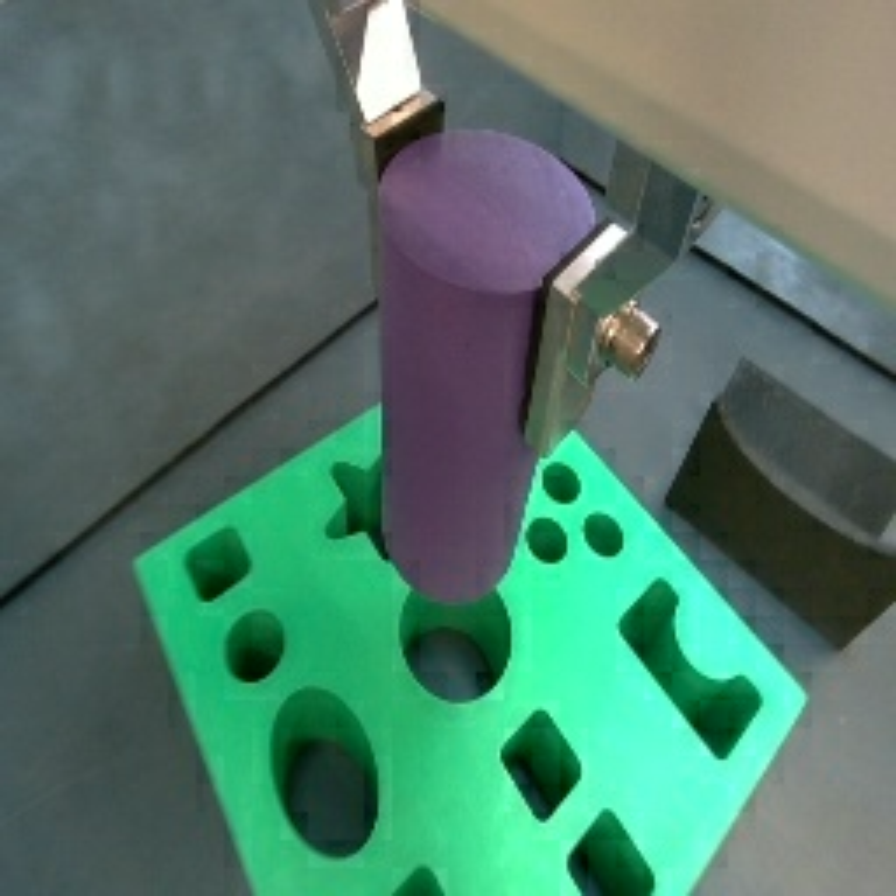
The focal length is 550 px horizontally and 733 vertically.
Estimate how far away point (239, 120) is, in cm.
37.5
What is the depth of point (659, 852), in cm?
21.7
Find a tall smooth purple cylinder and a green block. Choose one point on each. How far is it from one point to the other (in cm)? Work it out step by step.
Tall smooth purple cylinder: at (474, 225), depth ≈ 11.9 cm
Green block: at (628, 719), depth ≈ 24.4 cm
Gap across the image ≈ 14.8 cm
Depth gap = 24.4 − 11.9 = 12.5 cm
Distance = √(gap across the image² + depth gap²) = √(14.8² + 12.5²) = 19.4 cm
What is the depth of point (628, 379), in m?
0.43
